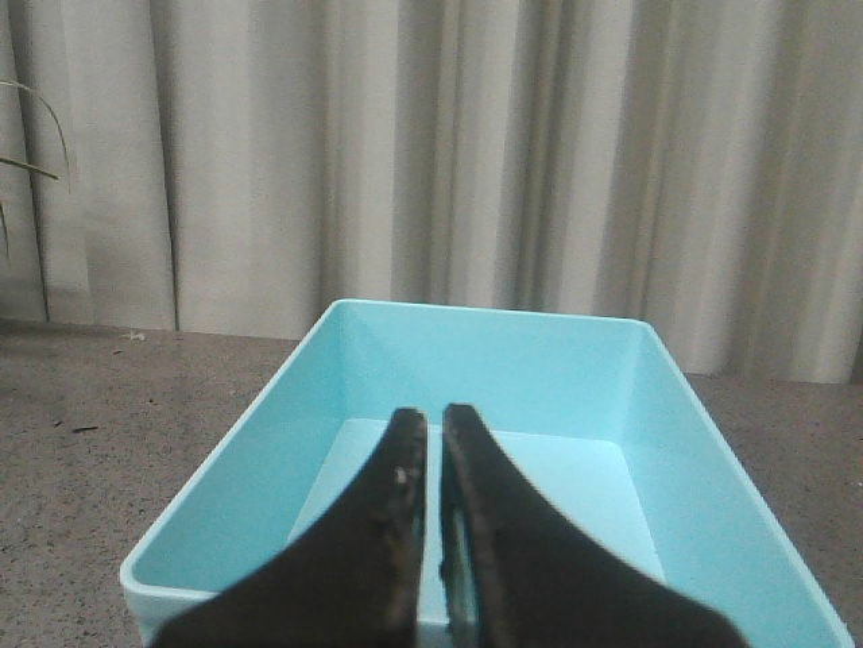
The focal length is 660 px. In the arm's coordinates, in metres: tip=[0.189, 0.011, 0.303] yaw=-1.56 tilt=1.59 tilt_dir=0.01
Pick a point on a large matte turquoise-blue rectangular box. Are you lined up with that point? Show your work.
Large matte turquoise-blue rectangular box: pixel (585, 398)
Spot straight below the gripper: below the image
Gap right in the image ≈ 0.146 m
Gap up in the image ≈ 0.362 m
Image right, in the arm's axes = (cos(yaw), sin(yaw)) = (cos(-1.56), sin(-1.56)) = (0.011, -1.000)
Image up, in the arm's axes = (-sin(yaw), cos(yaw)) = (1.000, 0.011)
Move = gap right × image right + gap up × image up = 0.146 × (0.011, -1.000) + 0.362 × (1.000, 0.011) = (0.364, -0.142) m
Target = tip + move = (0.189, 0.011) + (0.364, -0.142) = (0.553, -0.131) m
Length of the move = √(0.364² + (-0.142)²) = 0.391 m
Lined up (within 0.02 m)? 0.391 ≥ 0.02, so no
